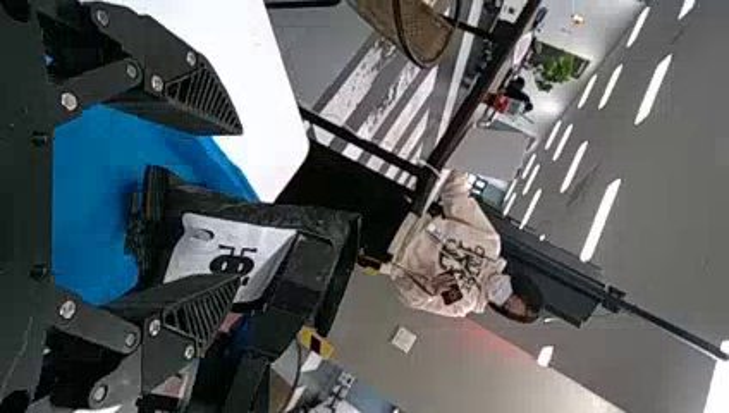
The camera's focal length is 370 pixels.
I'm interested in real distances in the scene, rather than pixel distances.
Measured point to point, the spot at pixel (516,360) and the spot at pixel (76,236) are 2.53m apart.
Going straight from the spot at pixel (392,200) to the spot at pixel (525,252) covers 0.71m.
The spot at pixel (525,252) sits 1.87m from the camera.
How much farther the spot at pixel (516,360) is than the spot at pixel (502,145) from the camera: 0.94m.
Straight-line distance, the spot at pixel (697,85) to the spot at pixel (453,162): 4.66m.
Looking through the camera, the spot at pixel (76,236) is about 0.39m away.
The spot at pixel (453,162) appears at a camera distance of 1.38m.
